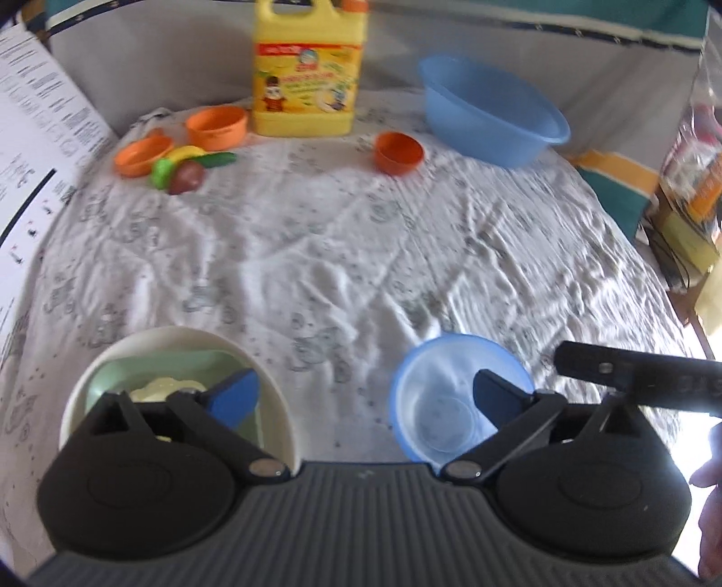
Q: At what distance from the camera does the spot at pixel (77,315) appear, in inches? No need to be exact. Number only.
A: 9
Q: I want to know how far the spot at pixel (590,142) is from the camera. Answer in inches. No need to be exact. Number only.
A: 23
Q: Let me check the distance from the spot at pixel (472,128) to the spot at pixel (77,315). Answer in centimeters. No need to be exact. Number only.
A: 54
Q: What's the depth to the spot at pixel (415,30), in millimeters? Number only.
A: 480
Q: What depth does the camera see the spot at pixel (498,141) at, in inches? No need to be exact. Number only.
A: 17
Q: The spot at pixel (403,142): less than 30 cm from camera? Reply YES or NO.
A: NO
